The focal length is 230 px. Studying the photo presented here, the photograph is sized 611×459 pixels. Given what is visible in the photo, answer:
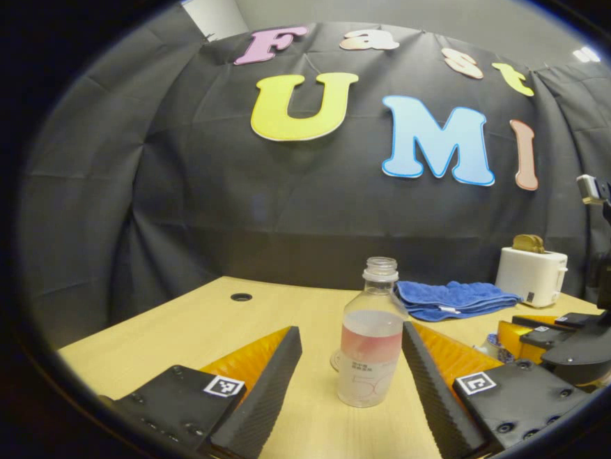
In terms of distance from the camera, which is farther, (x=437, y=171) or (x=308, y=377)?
(x=437, y=171)

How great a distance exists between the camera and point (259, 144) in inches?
25.86

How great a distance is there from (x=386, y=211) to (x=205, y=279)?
65.2 cm

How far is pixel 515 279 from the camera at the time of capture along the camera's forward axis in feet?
1.379

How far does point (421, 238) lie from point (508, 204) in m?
0.362

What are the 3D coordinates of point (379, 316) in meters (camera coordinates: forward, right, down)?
(0.161, 0.057, 0.081)

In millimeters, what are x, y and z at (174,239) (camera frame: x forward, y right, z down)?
(723, -490, 41)

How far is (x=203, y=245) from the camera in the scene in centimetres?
70.7

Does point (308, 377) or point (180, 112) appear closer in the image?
point (308, 377)

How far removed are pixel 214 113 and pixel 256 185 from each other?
407 mm

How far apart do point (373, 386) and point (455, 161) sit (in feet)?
2.291

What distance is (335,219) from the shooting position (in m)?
0.615

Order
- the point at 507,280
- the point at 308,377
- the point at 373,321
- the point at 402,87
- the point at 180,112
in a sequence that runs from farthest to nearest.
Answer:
the point at 180,112, the point at 402,87, the point at 507,280, the point at 308,377, the point at 373,321

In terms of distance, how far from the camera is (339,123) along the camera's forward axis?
0.610m

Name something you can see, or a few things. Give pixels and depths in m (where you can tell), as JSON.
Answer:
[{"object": "uncapped water bottle", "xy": [370, 334]}, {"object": "table", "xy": [191, 328], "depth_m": 0.366}]

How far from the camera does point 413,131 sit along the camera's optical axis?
0.567 meters

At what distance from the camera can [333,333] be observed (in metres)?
0.390

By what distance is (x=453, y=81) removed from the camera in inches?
21.07
